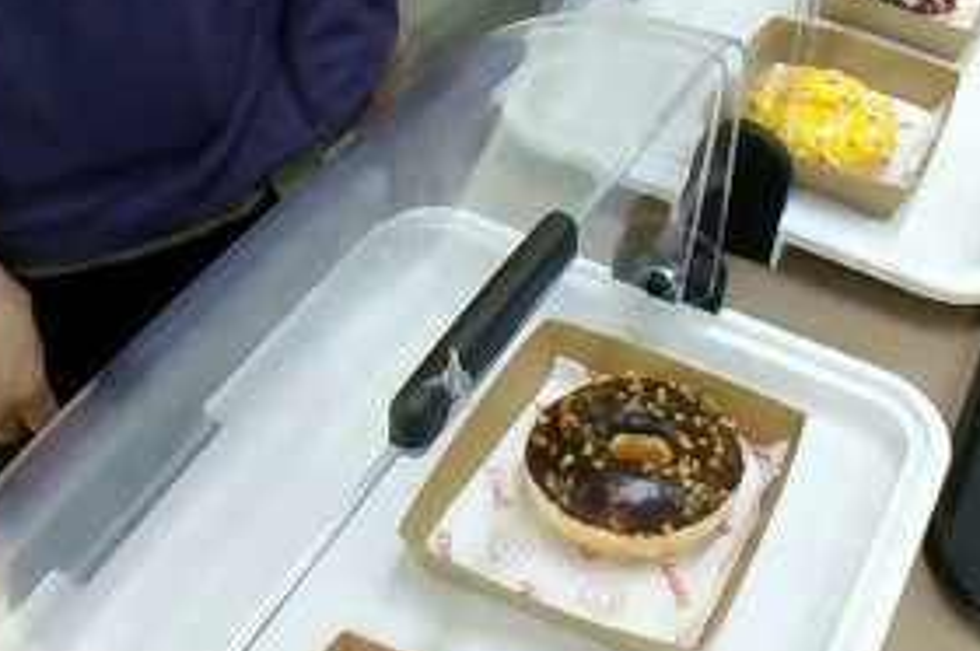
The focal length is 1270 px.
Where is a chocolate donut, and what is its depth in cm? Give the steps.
Pixel: (628, 460)
Edge pixels: (526, 467), (743, 467)
Size in the image = 743 - 526 = 217 px
Real size ≈ 9.2 cm
Depth = focal length × real size / size in the image = 1270 × 9.2 / 217 = 53.8 cm
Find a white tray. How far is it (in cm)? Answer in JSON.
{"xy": [957, 243], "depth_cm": 69.2}
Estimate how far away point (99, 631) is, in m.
0.48
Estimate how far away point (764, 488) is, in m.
0.55
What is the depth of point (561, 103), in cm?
44.3
